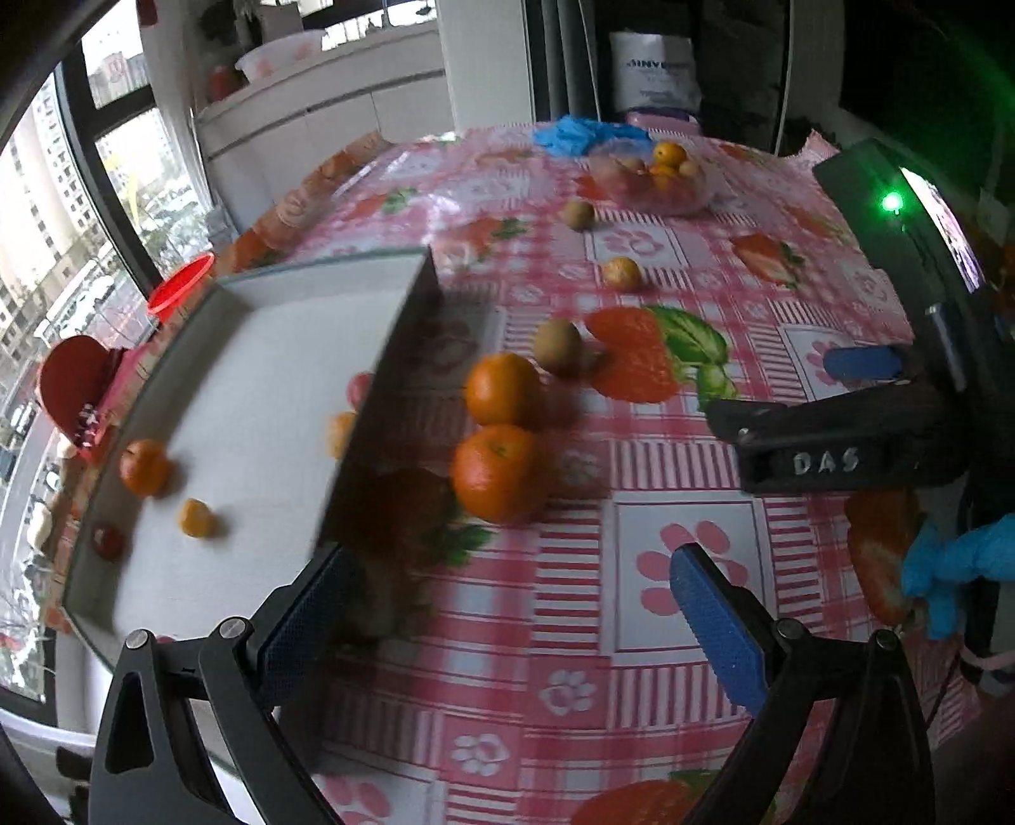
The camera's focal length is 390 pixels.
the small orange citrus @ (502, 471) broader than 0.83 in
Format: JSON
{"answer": true}

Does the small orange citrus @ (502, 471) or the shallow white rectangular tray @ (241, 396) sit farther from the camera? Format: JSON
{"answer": "shallow white rectangular tray"}

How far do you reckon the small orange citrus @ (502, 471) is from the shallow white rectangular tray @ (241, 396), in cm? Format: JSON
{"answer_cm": 19.5}

